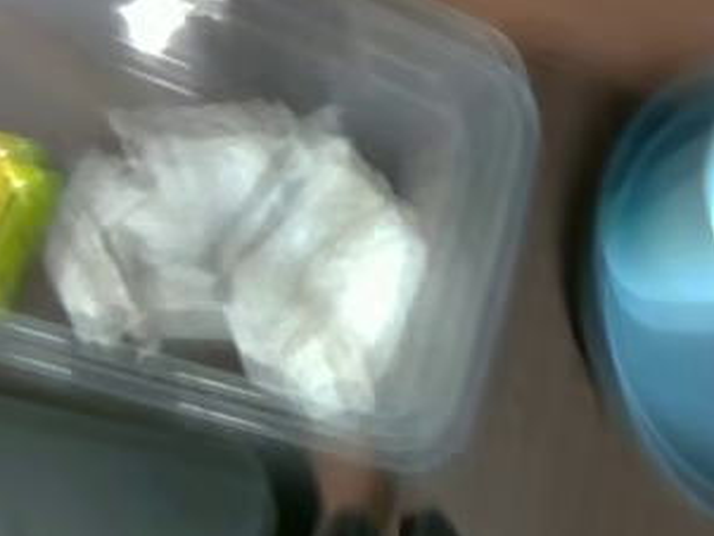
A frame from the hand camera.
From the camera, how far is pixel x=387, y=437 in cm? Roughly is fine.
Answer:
Around 22 centimeters
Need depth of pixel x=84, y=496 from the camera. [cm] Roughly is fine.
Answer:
Around 28 centimeters
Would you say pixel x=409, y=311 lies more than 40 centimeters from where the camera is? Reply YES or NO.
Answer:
NO
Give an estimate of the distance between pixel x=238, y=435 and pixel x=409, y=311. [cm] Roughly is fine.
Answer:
Around 9 centimeters
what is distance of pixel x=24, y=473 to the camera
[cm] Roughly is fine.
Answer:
Around 27 centimeters
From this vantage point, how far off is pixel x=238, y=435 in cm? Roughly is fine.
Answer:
Around 30 centimeters
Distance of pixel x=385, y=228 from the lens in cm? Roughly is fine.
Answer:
Around 28 centimeters
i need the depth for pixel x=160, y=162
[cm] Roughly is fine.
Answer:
Around 26 centimeters
